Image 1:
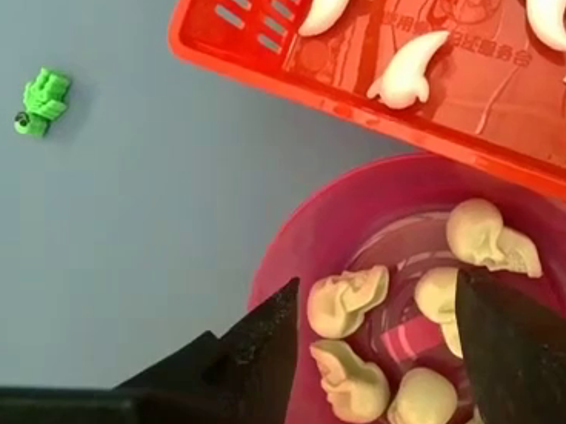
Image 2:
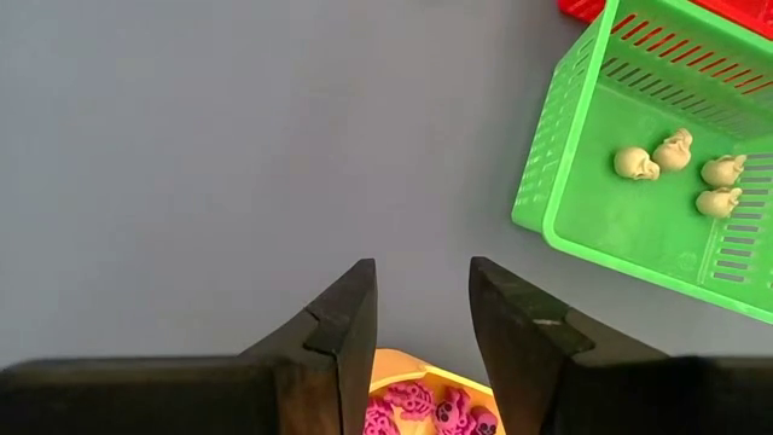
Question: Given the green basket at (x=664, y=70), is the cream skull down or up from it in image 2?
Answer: Down

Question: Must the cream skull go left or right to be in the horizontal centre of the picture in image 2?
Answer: Left

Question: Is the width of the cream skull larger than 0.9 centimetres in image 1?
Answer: Yes

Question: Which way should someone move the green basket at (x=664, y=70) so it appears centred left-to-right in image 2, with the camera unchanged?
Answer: Left

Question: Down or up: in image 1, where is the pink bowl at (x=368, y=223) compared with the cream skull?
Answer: Up

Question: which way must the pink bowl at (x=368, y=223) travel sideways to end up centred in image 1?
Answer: Left

